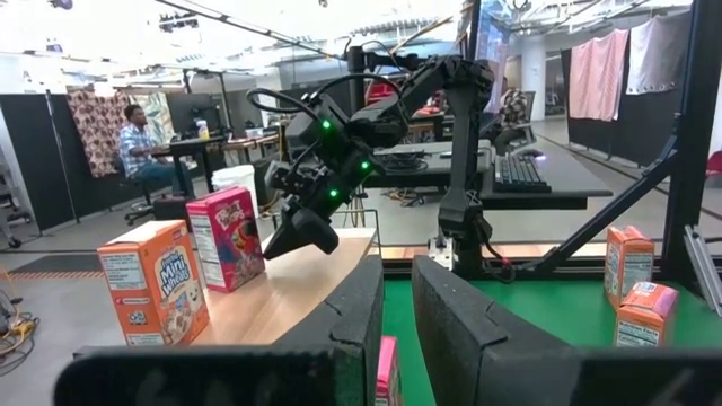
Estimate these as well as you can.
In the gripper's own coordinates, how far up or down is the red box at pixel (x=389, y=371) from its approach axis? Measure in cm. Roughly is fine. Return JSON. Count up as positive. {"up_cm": -21}
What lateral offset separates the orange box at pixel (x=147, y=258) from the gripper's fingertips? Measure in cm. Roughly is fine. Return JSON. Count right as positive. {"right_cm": -20}
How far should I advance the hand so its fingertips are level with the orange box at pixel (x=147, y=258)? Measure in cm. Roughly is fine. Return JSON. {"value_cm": 19}
